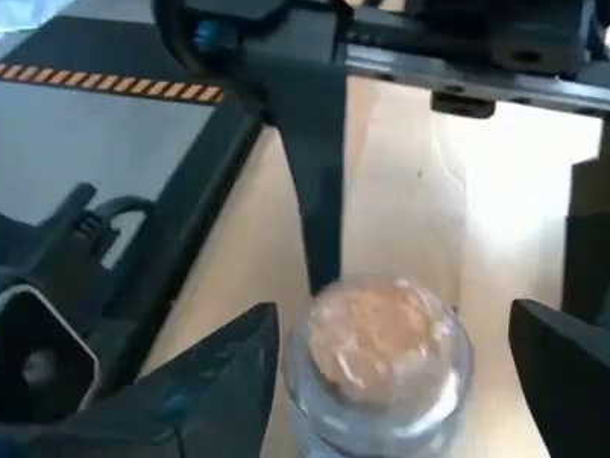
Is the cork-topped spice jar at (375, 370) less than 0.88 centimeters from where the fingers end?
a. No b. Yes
a
